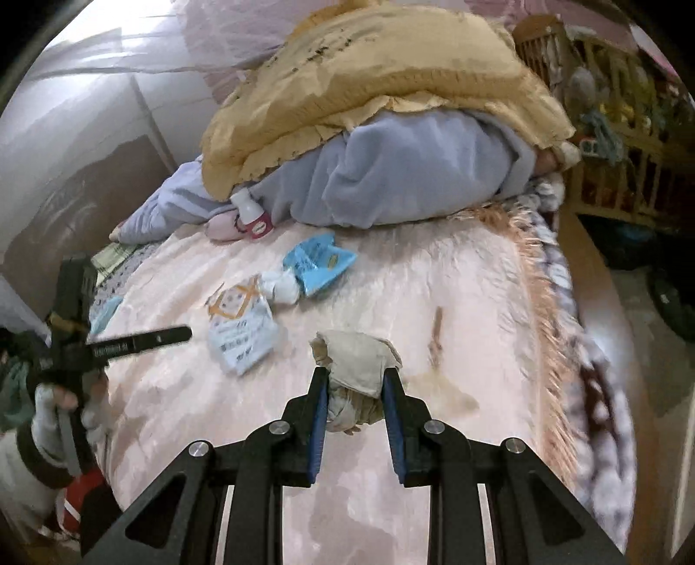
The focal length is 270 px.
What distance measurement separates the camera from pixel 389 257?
0.313 meters

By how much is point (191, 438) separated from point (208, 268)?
0.326 m

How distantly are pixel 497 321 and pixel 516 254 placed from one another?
7.8cm

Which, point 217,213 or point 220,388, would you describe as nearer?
point 220,388

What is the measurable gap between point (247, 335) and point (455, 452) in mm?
265

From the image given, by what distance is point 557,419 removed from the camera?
128 millimetres

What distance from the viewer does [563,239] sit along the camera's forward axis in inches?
9.33

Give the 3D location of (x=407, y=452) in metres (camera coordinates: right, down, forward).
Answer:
(0.016, 0.040, 0.066)

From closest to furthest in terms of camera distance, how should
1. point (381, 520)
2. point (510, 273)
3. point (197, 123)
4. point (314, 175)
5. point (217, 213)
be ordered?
point (381, 520) < point (510, 273) < point (314, 175) < point (217, 213) < point (197, 123)

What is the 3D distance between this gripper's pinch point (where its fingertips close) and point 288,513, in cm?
12.2

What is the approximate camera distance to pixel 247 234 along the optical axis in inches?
20.50

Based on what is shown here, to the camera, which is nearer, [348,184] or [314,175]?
[348,184]

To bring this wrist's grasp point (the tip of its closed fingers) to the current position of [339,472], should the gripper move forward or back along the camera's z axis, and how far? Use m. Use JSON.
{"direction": "forward", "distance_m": 0.035}

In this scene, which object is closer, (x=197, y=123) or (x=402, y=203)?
(x=402, y=203)

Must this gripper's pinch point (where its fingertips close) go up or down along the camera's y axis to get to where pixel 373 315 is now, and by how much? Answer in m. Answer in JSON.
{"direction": "up", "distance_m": 0.030}

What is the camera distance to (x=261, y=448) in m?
0.063

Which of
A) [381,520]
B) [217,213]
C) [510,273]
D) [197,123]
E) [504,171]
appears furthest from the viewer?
[197,123]

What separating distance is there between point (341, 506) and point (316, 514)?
19 mm

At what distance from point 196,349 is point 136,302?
39.8 centimetres

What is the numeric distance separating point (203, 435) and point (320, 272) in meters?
0.231

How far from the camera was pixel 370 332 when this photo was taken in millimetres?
252

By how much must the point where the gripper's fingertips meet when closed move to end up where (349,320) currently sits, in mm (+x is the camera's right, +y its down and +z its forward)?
(-1, -25, 144)

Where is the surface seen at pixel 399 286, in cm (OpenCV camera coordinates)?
(5.2, -2.3, 27.6)

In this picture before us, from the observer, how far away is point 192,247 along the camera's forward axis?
614 millimetres

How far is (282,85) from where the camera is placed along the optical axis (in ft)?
0.997

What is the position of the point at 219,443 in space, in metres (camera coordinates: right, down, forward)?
(-0.128, 0.133, 0.218)

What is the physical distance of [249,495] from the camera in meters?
0.047
